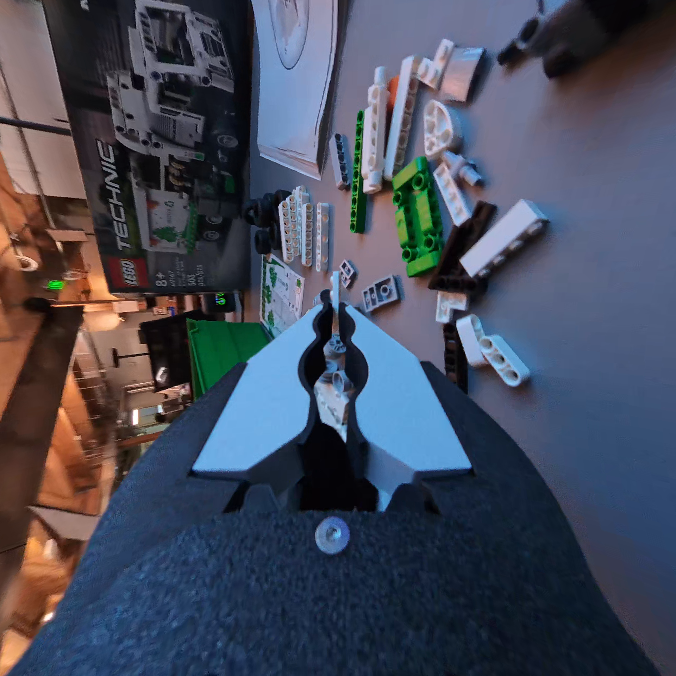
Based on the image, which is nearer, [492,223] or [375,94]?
[492,223]

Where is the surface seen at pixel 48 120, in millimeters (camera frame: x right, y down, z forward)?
(-4364, -3277, 4274)

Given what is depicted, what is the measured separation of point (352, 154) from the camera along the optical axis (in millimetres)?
200

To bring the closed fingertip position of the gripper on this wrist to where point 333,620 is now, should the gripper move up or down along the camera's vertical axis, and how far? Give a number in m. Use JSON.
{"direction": "down", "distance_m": 0.055}

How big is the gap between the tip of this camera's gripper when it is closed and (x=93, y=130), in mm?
380

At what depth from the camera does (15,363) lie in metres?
4.265

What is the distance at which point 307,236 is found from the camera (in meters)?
0.264

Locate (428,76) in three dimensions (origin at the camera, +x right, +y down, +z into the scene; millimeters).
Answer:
(43, -125, 135)

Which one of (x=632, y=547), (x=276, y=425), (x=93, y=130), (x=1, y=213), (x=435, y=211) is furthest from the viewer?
(x=1, y=213)

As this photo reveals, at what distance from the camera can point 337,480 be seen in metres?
0.148

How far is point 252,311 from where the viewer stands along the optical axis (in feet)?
1.587

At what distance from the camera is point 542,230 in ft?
0.349

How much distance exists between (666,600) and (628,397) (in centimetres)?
6.4

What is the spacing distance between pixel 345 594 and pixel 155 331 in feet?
5.184

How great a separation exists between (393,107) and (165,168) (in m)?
0.328

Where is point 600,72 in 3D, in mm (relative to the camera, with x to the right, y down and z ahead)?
(82, -83, 88)

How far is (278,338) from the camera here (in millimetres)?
108

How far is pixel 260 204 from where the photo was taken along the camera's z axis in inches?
11.89

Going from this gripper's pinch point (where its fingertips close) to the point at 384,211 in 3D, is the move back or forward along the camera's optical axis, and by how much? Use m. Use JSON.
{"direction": "forward", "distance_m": 0.026}

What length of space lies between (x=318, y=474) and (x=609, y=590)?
118 millimetres

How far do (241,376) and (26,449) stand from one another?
5.463 meters

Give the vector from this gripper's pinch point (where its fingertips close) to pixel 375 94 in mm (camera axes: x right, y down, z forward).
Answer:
(20, -118, 2)

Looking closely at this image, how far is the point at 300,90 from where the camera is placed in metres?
0.243

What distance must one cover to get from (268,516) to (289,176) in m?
0.316

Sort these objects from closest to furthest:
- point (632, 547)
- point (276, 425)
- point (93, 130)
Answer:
point (276, 425) → point (632, 547) → point (93, 130)

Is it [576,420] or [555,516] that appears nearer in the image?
[555,516]

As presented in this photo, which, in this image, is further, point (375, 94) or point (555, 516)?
point (375, 94)
